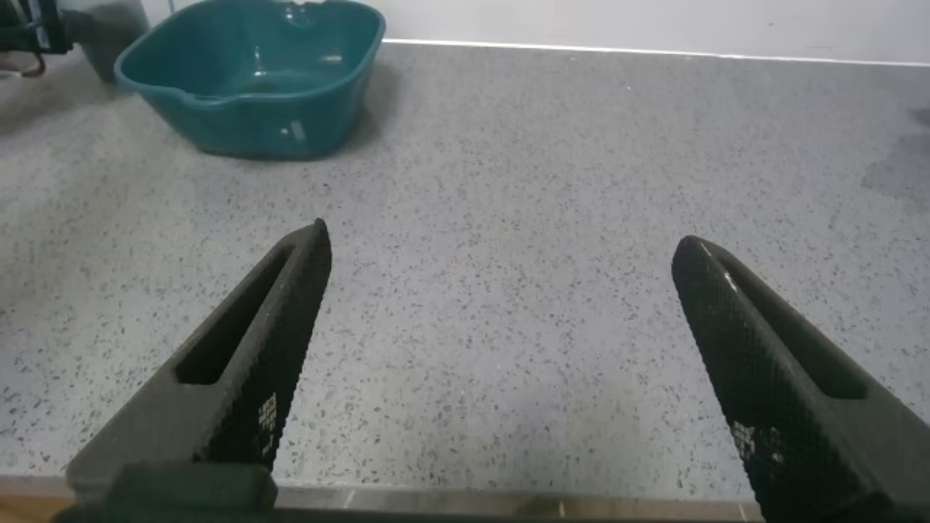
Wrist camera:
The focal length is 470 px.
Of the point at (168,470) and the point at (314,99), the point at (314,99) is lower.
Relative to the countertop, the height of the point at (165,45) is 69 millimetres.
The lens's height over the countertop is 254 millimetres.
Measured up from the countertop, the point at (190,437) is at 190 millimetres.
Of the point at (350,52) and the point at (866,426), the point at (350,52) is lower.
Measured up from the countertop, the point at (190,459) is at 191 millimetres.
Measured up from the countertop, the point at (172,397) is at 188 millimetres.
